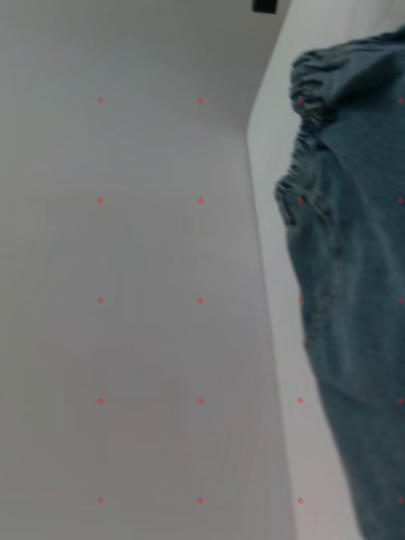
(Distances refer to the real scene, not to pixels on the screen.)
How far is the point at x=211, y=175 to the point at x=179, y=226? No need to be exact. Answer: 10 centimetres
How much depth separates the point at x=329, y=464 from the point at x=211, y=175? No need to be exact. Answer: 28 centimetres
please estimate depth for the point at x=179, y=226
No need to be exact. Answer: 57 centimetres
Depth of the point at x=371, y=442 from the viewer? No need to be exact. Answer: 30 centimetres
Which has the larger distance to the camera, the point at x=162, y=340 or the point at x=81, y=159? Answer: The point at x=81, y=159
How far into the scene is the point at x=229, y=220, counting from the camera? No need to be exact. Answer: 59 centimetres
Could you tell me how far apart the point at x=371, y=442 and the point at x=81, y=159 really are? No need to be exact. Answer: 44 centimetres
